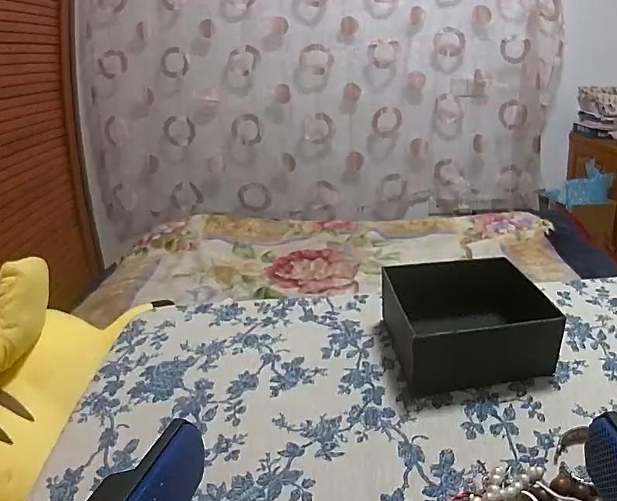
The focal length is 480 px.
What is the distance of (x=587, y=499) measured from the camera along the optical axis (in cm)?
21.5

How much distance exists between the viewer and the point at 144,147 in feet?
7.092

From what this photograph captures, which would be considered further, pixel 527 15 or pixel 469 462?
pixel 527 15

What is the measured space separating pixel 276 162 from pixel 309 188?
0.656 ft

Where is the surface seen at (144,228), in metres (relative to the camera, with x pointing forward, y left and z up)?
(2.300, 0.829, 0.120)

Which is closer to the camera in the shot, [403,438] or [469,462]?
[469,462]

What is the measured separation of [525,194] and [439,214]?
0.460m

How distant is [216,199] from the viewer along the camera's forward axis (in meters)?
2.260

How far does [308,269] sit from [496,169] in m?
1.366

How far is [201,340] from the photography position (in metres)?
0.454

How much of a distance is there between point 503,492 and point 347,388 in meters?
0.165

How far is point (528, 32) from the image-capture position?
194.3 cm

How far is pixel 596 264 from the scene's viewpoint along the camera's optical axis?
1167 millimetres

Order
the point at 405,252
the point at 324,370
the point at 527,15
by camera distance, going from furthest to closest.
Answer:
1. the point at 527,15
2. the point at 405,252
3. the point at 324,370

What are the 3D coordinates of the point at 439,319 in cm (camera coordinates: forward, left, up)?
(44.9, -12.8, -6.8)

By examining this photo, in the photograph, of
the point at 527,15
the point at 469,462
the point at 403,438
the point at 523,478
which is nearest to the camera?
the point at 523,478

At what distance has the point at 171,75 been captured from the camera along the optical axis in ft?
6.721

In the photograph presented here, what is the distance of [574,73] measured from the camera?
6.654 ft

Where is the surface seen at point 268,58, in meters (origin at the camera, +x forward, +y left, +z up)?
(2.039, 0.207, 0.870)

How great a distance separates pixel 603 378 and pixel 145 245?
1.324 meters

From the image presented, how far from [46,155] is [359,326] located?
1016 mm

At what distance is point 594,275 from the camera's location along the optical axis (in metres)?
1.119

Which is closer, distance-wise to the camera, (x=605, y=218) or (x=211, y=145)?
(x=605, y=218)
